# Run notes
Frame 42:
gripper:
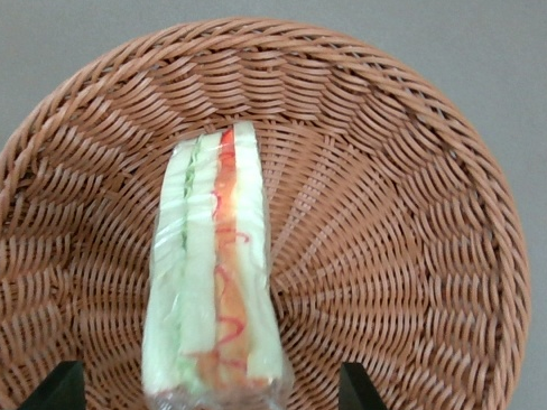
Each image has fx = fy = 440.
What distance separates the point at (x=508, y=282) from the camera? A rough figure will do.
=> 23 cm
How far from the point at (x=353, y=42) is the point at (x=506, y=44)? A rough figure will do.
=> 12 cm
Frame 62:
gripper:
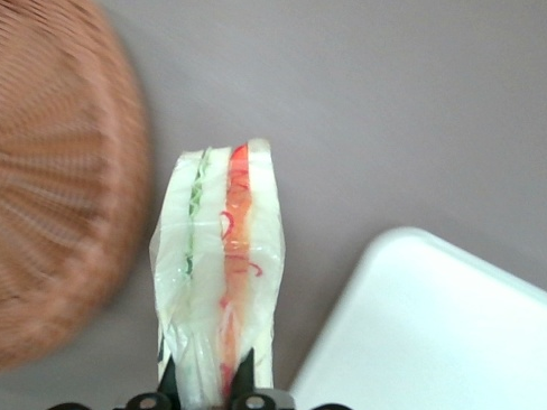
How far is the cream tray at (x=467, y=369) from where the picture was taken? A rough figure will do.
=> 34 cm
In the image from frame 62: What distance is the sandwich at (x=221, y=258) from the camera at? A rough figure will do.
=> 16 cm
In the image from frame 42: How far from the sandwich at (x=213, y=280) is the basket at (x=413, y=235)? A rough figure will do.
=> 15 cm
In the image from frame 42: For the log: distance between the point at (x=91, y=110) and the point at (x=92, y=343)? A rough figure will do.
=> 14 cm
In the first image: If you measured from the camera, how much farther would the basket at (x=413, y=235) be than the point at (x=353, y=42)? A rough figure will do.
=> 5 cm
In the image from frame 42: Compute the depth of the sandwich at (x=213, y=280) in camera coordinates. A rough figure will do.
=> 17 cm
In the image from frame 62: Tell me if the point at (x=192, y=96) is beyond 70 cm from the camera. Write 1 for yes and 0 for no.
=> 0
